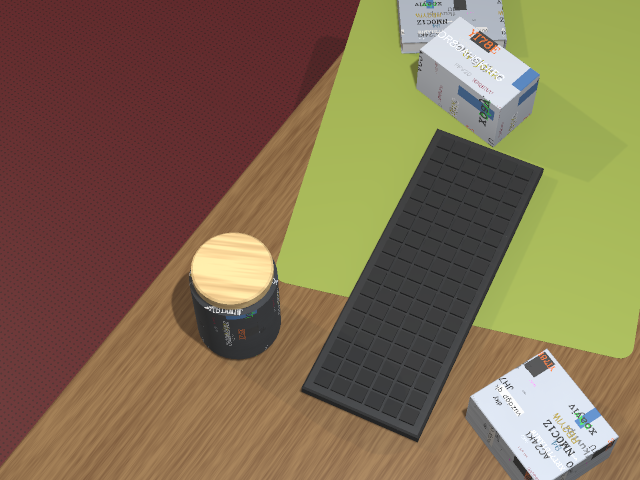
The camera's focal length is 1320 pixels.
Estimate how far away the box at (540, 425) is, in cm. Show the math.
Physical span ≈ 10.6 cm
Edge pixels: (497, 458), (583, 393)
Apparent span = sqrt((583 - 497)^2 + (458 - 393)^2) = 108 px
Distance = focal length * physical span / apparent span = 1320 * 10.6 / 108 = 129.6 cm
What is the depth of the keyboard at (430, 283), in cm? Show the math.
Physical span ≈ 13.0 cm
Edge pixels: (370, 256), (480, 307)
Apparent span = sqrt((480 - 370)^2 + (307 - 256)^2) = 121 px
Distance = focal length * physical span / apparent span = 1320 * 13.0 / 121 = 141.8 cm
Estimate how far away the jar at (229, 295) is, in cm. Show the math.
Physical span ≈ 8.5 cm
Edge pixels: (193, 302), (278, 288)
Apparent span = sqrt((278 - 193)^2 + (302 - 288)^2) = 86 px
Distance = focal length * physical span / apparent span = 1320 * 8.5 / 86 = 130.5 cm
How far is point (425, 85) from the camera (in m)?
1.536
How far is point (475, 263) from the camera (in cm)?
141.7
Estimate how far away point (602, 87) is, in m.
1.556
